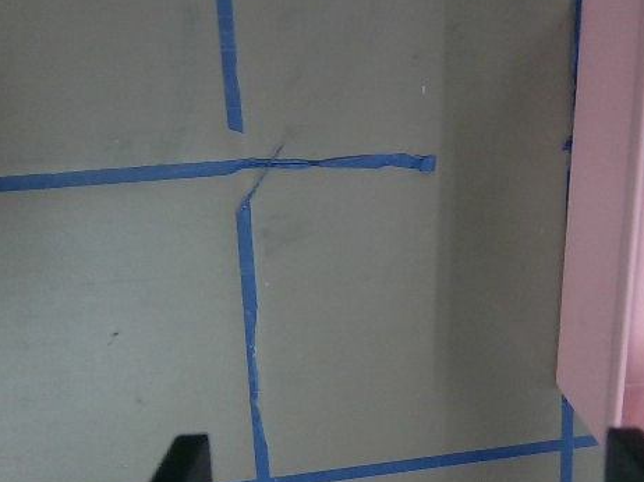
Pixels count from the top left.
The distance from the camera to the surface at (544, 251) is 0.464 m.
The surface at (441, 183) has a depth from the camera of 0.445 m.
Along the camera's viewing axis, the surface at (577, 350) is 0.444 m out.
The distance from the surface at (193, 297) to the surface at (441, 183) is 0.188 m.
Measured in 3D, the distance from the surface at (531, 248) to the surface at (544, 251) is 0.010 m.
